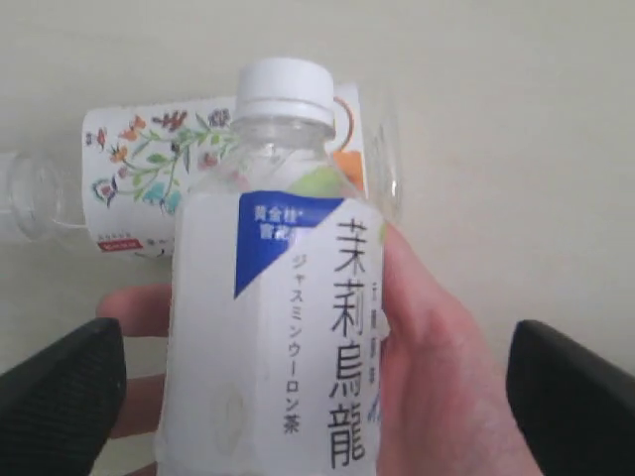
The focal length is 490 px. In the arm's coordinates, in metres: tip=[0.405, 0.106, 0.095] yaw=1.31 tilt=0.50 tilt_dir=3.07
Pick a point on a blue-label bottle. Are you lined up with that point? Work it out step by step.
Blue-label bottle: pixel (289, 298)
Spot straight below the gripper: (322, 356)
Gap right in the image ≈ -0.007 m
Gap up in the image ≈ 0.015 m
Image right, in the arm's axes = (cos(yaw), sin(yaw)) = (cos(1.31), sin(1.31)) = (0.258, 0.966)
Image up, in the arm's axes = (-sin(yaw), cos(yaw)) = (-0.966, 0.258)
Move = gap right × image right + gap up × image up = -0.007 × (0.258, 0.966) + 0.015 × (-0.966, 0.258) = (-0.016, -0.003) m
New position = tip + move = (0.405, 0.106) + (-0.016, -0.003) = (0.389, 0.103) m
Length of the move = √((-0.016)² + (-0.003)²) = 0.016 m
Lined up (within 0.02 m)? 0.016 < 0.02, so yes
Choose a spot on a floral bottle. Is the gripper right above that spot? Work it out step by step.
Floral bottle: pixel (150, 169)
Spot straight below the gripper: (322, 356)
Gap right in the image ≈ -0.074 m
Gap up in the image ≈ 0.062 m
Image right, in the arm's axes = (cos(yaw), sin(yaw)) = (cos(1.31), sin(1.31)) = (0.258, 0.966)
Image up, in the arm's axes = (-sin(yaw), cos(yaw)) = (-0.966, 0.258)
Move = gap right × image right + gap up × image up = -0.074 × (0.258, 0.966) + 0.062 × (-0.966, 0.258) = (-0.079, -0.055) m
New position = tip + move = (0.405, 0.106) + (-0.079, -0.055) = (0.326, 0.051) m
Length of the move = √((-0.079)² + (-0.055)²) = 0.096 m
Lined up (within 0.02 m)? 0.096 ≥ 0.02, so no
